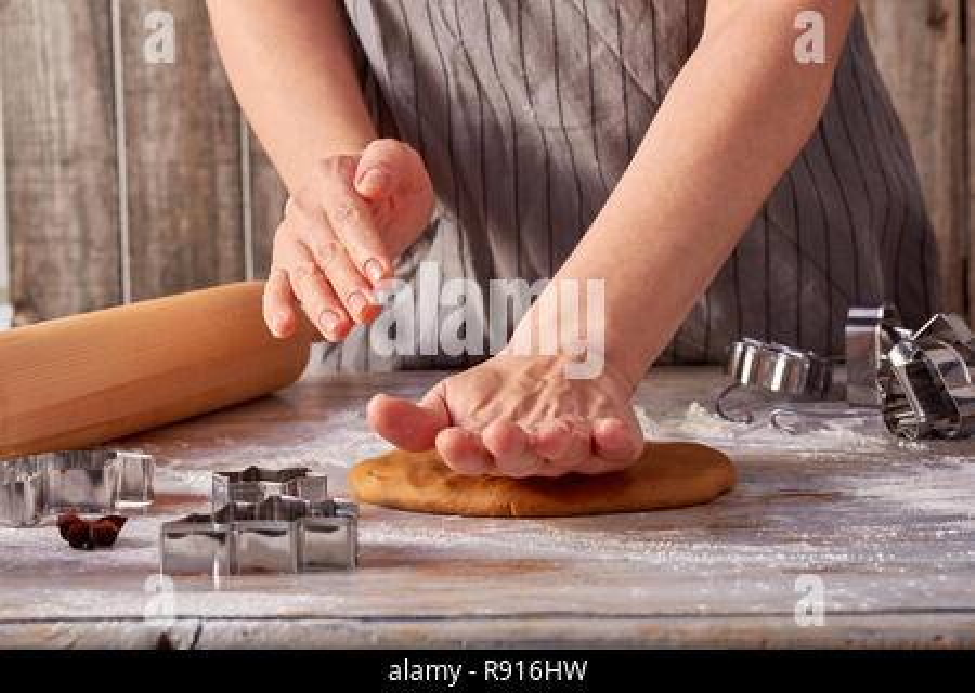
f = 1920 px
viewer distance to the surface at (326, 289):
919 mm
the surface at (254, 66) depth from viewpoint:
1133 mm
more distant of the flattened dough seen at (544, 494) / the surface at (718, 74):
The surface at (718, 74)
